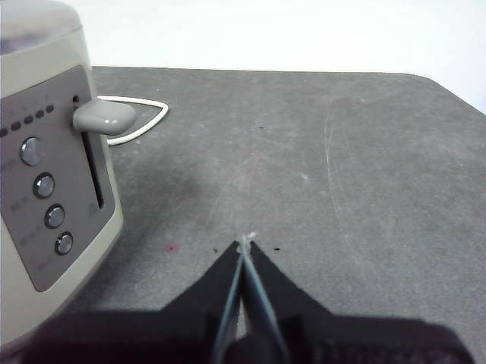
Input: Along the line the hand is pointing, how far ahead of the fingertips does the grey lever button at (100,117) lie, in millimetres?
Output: Approx. 76 mm.
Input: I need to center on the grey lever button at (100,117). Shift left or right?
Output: My answer: left.
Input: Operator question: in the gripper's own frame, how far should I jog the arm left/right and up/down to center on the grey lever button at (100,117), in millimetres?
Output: Go 82 mm left and 36 mm up.
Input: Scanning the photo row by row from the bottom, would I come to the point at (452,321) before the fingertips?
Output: Yes.
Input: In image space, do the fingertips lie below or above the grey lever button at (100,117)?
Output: The fingertips appear below the grey lever button at (100,117) in the image.
